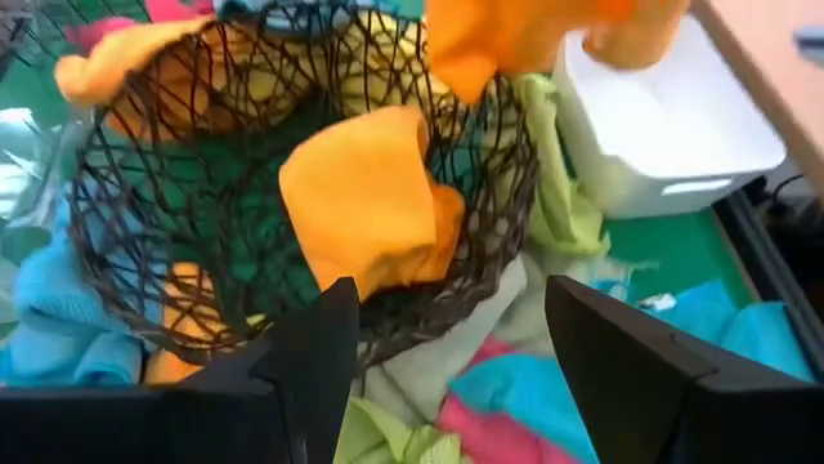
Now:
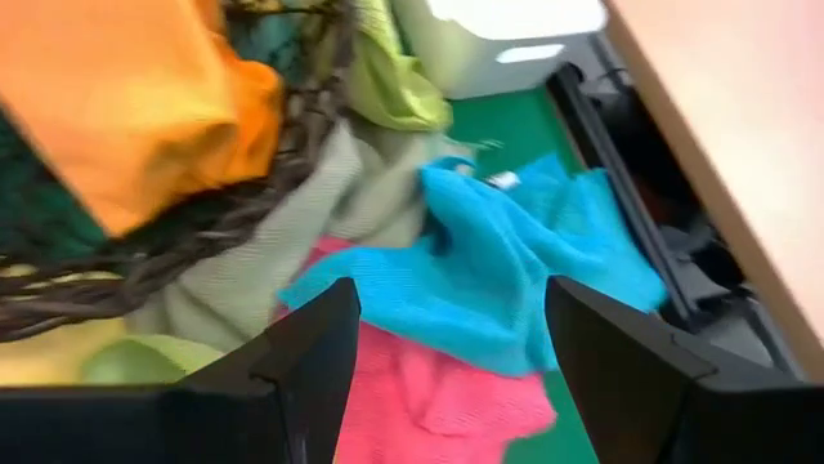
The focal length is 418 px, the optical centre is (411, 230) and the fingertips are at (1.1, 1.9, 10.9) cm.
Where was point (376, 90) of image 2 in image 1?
[544, 217]
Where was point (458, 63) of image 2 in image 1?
[621, 191]
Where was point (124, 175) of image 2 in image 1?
[351, 272]
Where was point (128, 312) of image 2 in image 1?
[352, 378]
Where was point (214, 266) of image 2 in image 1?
[406, 352]
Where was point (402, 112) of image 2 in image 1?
[566, 238]
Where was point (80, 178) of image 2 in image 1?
[319, 267]
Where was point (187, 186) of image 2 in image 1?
[388, 281]
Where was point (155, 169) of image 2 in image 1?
[374, 269]
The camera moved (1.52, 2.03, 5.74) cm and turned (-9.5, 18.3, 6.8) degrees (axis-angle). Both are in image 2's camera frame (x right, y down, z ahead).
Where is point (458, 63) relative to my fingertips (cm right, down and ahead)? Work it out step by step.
In image 1: (621, 191)
Lens distortion: small
Without the rotation = (621, 191) rotated by (9.5, -18.3, -6.8) degrees = (467, 111)
Disparity in y = 111 - 63 = 48 px
Pixels from centre = 111 - 230 = -119 px
Depth = (focal length * move down - pixels from centre * move ahead) / disparity = (418 * 2.03 - (-119) * 5.74) / 48 = (848.54 - (-683.06)) / 48 = 1531.6 / 48 = 31.9 cm
Right of the camera = (x - centre x) * depth / focal length = (458 - 411) * 31.9 / 418 = 3.6 cm
Down from the camera = (y - centre y) * depth / focal length = (63 - 230) * 31.9 / 418 = -12.7 cm
Offset = (right, down, depth) - fingertips = (3.6, -12.7, 31.9) - (1.1, 1.9, 10.9) = (2.5, -14.6, 21.0) cm
Would closing now pinch that exact spot? no
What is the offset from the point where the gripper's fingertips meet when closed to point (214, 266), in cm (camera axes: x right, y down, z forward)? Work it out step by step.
In image 1: (406, 352)
Lens distortion: small
Without the rotation = (406, 352) rotated by (9.5, -18.3, -6.8) degrees = (281, 291)
Disparity in x = 281 - 214 = 67 px
Pixels from centre = 281 - 411 = -130 px
Depth = (focal length * move right - pixels from centre * move ahead) / disparity = (418 * 1.52 - (-130) * 5.74) / 67 = (635.36 - (-746.2)) / 67 = 1381.56 / 67 = 20.6 cm
Right of the camera = (x - centre x) * depth / focal length = (214 - 411) * 20.6 / 418 = -9.7 cm
Down from the camera = (y - centre y) * depth / focal length = (266 - 230) * 20.6 / 418 = 1.8 cm
Offset = (right, down, depth) - fingertips = (-9.7, 1.8, 20.6) - (1.1, 1.9, 10.9) = (-10.8, -0.1, 9.7) cm
Would closing now pinch that exact spot? no
